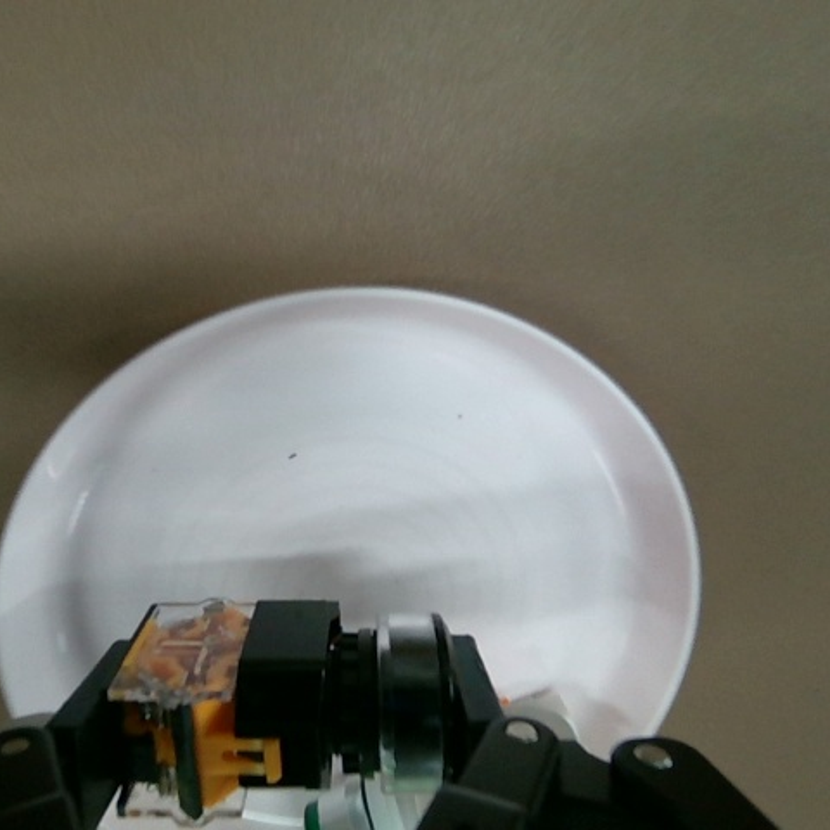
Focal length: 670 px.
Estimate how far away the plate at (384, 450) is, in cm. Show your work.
True size: about 16.9 cm
Edges: (22, 489), (693, 535)
Size in pixels = sqrt((693 - 22)^2 + (535 - 489)^2) = 673 px
Depth = focal length * true size / size in pixels = 670 * 16.9 / 673 = 16.8 cm
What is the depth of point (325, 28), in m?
0.152
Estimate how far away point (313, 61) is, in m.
0.153
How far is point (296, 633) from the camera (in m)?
0.135
